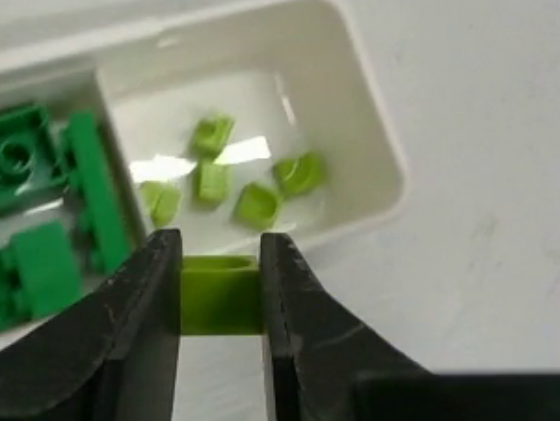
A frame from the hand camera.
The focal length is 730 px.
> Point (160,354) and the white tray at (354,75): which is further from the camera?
white tray at (354,75)
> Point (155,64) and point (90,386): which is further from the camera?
point (155,64)
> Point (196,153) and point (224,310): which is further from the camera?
point (196,153)
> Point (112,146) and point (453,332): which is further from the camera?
point (453,332)
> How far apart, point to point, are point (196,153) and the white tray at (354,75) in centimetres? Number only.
7.8
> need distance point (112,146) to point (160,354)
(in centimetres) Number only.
18.0
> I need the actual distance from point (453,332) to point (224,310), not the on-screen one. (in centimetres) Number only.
23.2
